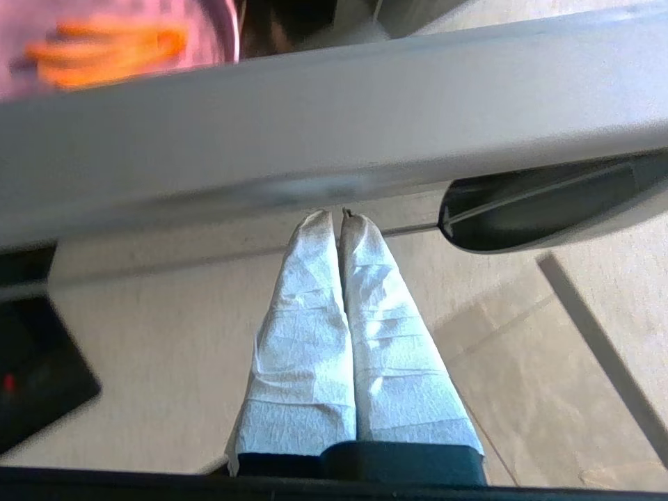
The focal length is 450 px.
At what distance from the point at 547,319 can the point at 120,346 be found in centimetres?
36.9

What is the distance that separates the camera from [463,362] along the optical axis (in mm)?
404

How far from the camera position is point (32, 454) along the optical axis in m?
0.339

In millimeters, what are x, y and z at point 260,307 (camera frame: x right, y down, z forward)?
(-63, 49, 377)

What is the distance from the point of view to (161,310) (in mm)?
363

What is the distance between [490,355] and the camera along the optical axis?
1.334 ft

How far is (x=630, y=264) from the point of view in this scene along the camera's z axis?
1.403 ft

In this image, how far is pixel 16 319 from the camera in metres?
0.331

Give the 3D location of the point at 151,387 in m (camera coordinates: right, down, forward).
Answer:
(-0.152, 0.114, 0.358)

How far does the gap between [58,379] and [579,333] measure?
44.4 cm

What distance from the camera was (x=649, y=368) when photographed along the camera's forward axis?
424mm

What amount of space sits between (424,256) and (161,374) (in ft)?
0.802

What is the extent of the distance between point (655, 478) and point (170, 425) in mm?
433

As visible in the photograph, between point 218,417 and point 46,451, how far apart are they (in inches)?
5.58

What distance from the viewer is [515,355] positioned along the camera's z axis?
0.410 metres

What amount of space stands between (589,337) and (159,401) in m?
0.378

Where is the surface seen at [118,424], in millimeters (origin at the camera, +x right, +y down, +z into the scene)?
(-177, 144, 352)

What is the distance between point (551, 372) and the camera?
0.414m
